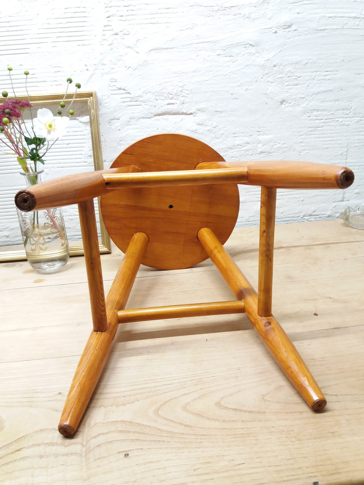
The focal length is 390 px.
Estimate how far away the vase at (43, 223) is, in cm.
85.6
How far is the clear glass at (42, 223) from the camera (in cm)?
85.6
